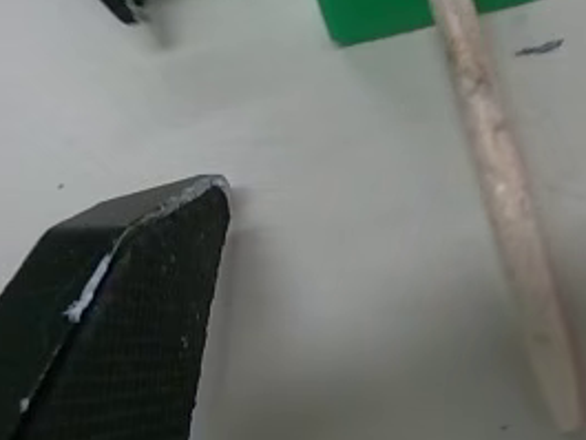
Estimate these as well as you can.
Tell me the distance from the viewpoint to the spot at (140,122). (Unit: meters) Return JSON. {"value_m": 0.111}
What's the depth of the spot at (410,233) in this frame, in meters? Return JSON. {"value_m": 0.102}
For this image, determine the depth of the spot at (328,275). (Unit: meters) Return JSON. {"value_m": 0.103}
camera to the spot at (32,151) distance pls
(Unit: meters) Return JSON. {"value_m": 0.112}
